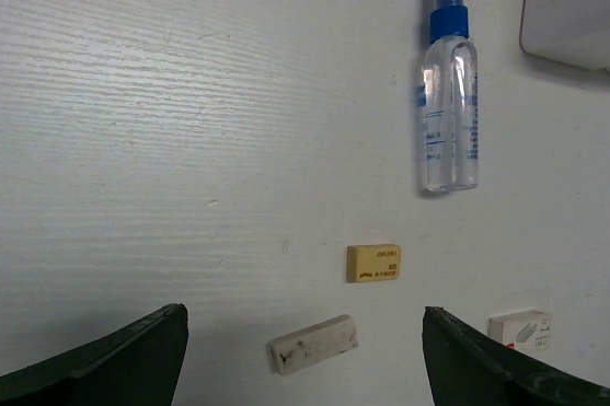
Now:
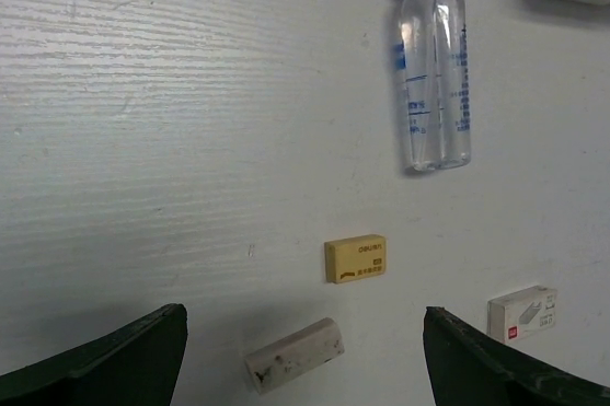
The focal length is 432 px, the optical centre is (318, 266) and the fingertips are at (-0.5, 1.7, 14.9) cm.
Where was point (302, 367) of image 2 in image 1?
[320, 354]
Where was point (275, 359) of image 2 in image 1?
[297, 344]
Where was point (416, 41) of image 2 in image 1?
[436, 84]
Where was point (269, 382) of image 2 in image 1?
[291, 364]
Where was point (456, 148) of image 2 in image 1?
[465, 173]
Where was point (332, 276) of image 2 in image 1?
[352, 275]
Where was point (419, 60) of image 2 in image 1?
[438, 99]
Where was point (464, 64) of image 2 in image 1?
[475, 104]
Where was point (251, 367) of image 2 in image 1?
[276, 349]
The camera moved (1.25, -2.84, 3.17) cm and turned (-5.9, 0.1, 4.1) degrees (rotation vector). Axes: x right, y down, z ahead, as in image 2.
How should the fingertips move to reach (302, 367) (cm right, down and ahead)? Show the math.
Match in image 1: (320, 354)
Lens distortion: small
Corrected for the turn = (320, 354) rotated by (5.9, -0.1, -4.1) degrees = (324, 308)
Parallax in y = 308 − 367 = -59 px
Pixels from centre = 308 − 266 = 42 px
Depth = (focal length × move down − pixels from centre × move ahead) ÷ parallax = (432 × (-2.84) − 42 × 3.17) ÷ (-59) = (-1226.88 − 133.14) ÷ (-59) = -1360.02 ÷ (-59) = 23.1 cm
Right of the camera = (x − centre x) × depth ÷ focal length = (302 − 318) × 23.1 ÷ 432 = -0.9 cm
Down from the camera = (y − centre y) × depth ÷ focal length = (367 − 266) × 23.1 ÷ 432 = 5.4 cm
Offset = (right, down, depth) − fingertips = (-0.9, 5.4, 23.1) − (-0.5, 1.7, 14.9) = (-0.4, 3.7, 8.2) cm
If I closed now, would that point be between the fingertips? no
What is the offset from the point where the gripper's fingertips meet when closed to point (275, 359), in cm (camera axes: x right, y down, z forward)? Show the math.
Match in image 1: (297, 344)
Lens distortion: small
Corrected for the turn = (297, 344) rotated by (5.9, -0.1, -4.1) degrees = (301, 300)
Parallax in y = 300 − 359 = -59 px
Pixels from centre = 300 − 266 = 34 px
Depth = (focal length × move down − pixels from centre × move ahead) ÷ parallax = (432 × (-2.84) − 34 × 3.17) ÷ (-59) = (-1226.88 − 107.78) ÷ (-59) = -1334.66 ÷ (-59) = 22.6 cm
Right of the camera = (x − centre x) × depth ÷ focal length = (275 − 318) × 22.6 ÷ 432 = -2.2 cm
Down from the camera = (y − centre y) × depth ÷ focal length = (359 − 266) × 22.6 ÷ 432 = 4.9 cm
Offset = (right, down, depth) − fingertips = (-2.2, 4.9, 22.6) − (-0.5, 1.7, 14.9) = (-1.7, 3.2, 7.7) cm
If I closed now, would that point be between the fingertips? no
